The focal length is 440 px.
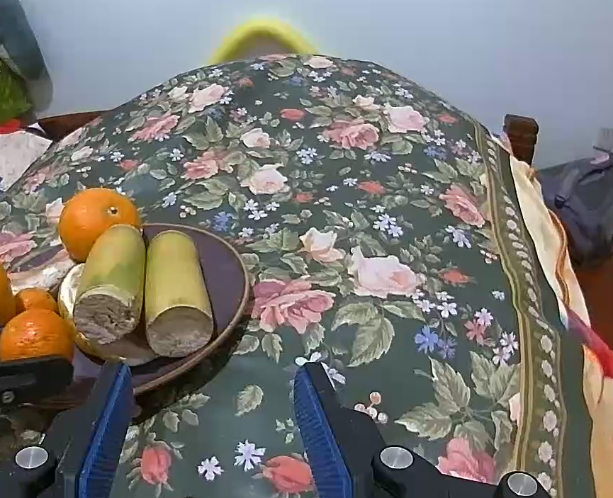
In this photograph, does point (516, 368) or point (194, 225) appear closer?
point (516, 368)

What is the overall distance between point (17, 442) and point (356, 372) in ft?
0.63

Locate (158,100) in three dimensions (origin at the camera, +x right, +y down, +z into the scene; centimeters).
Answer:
(-20.2, -21.5, 57.4)

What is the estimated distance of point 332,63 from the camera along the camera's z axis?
602 mm

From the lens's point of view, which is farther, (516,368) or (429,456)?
(516,368)

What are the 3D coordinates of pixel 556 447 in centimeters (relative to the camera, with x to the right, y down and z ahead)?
(15.3, 10.9, 20.7)

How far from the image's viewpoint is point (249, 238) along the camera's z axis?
352 millimetres

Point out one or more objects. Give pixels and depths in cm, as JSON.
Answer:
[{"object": "plate", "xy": [234, 288], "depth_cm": 26.1}]

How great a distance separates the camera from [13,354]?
0.16m

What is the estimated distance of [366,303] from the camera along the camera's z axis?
0.27 meters

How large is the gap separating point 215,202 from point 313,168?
0.352 feet

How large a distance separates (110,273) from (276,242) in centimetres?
14.7

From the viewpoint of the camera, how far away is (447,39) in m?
1.24

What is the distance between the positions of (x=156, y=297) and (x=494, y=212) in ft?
1.08

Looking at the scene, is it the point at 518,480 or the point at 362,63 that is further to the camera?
the point at 362,63

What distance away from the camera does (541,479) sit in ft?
0.63

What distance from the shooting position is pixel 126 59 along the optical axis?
1387 millimetres

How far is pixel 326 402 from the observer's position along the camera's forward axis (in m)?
0.10
